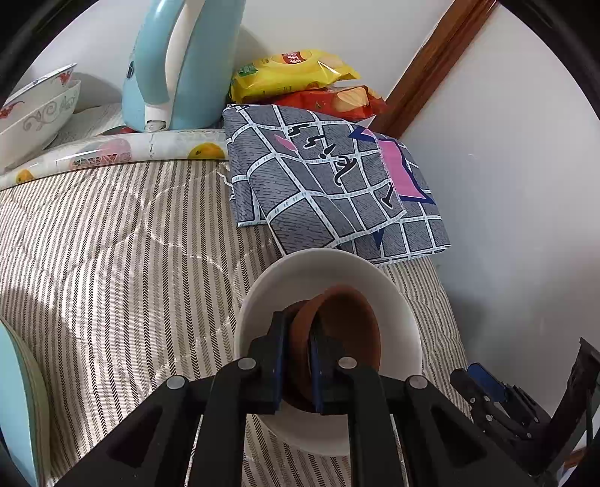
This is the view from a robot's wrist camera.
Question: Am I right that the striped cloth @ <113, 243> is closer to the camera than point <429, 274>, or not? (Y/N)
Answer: Y

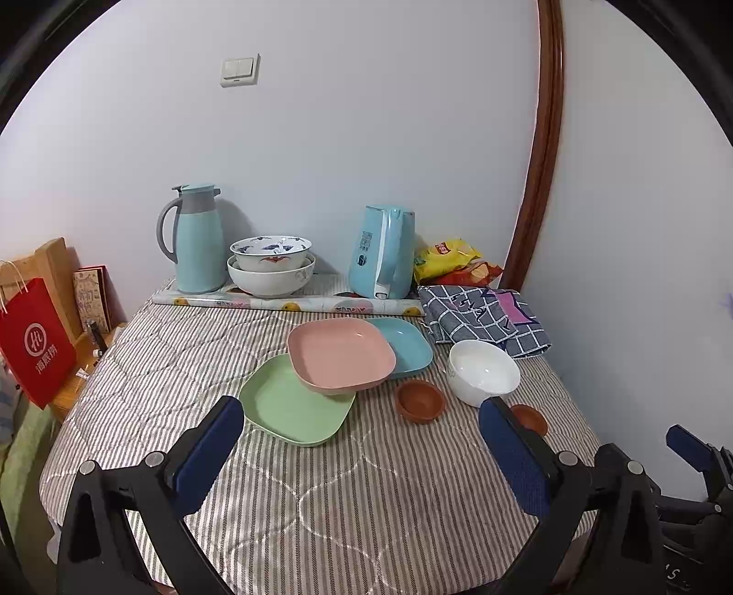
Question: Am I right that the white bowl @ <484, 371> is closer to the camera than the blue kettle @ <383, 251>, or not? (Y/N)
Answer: Y

